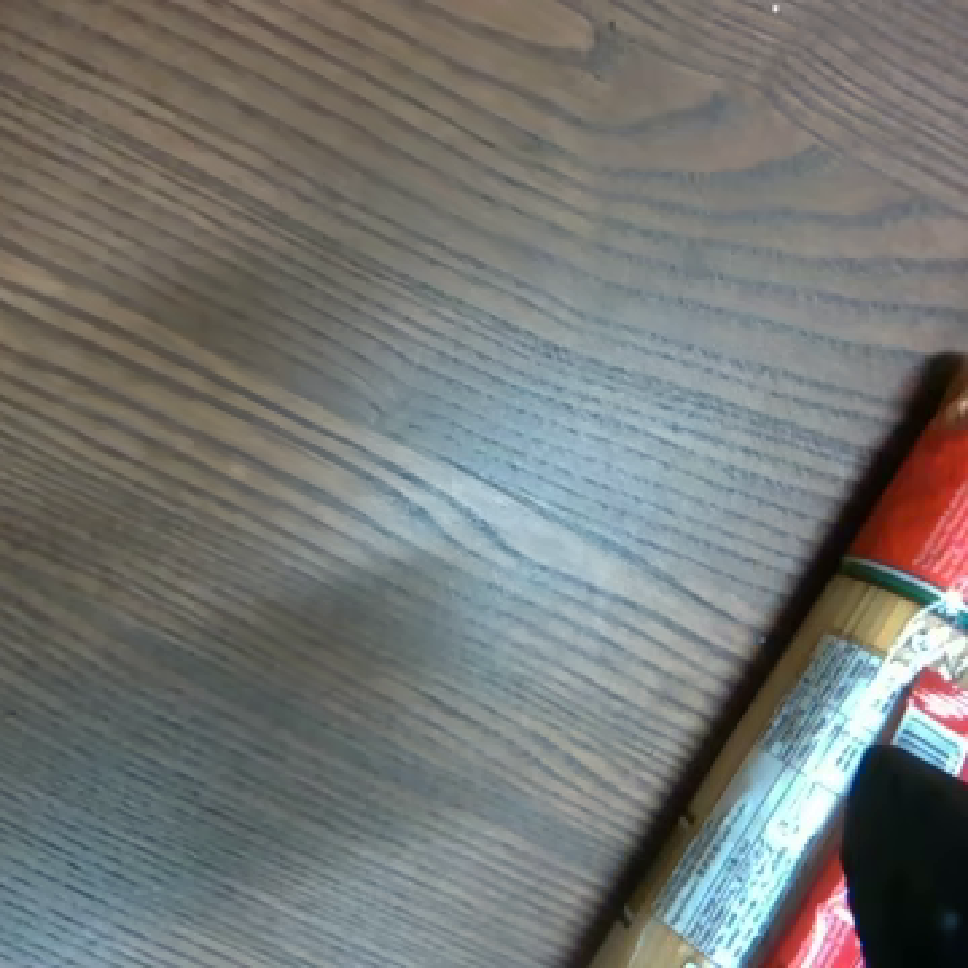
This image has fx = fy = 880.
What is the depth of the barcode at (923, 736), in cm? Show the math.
Actual size ≈ 1.7 cm
Edges: (899, 723), (963, 758)
Size in pixels = √((963 - 899)² + (758 - 723)²) = 73 px
Distance = focal length · actual size / size in pixels = 880 · 1.7 / 73 = 20.5 cm
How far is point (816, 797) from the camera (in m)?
0.201
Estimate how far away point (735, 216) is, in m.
0.231
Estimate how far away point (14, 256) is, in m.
0.217
